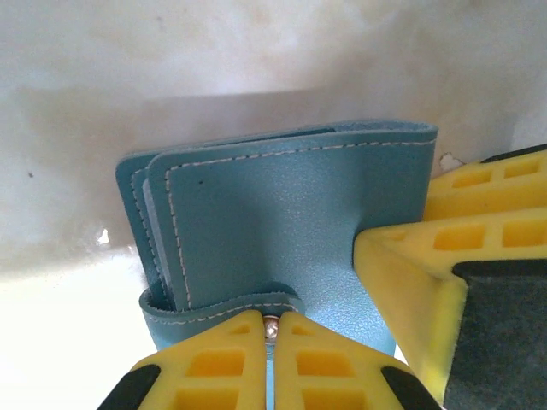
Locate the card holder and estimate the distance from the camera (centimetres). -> (282, 214), 8.4 centimeters
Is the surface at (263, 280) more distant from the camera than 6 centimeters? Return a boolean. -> true
